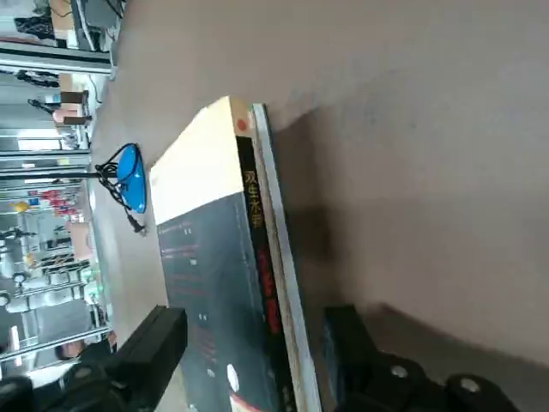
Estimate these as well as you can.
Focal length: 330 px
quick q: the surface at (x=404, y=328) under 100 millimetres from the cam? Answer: No
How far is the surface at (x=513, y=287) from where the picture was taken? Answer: 113 millimetres
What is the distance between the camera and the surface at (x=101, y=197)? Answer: 1437 millimetres
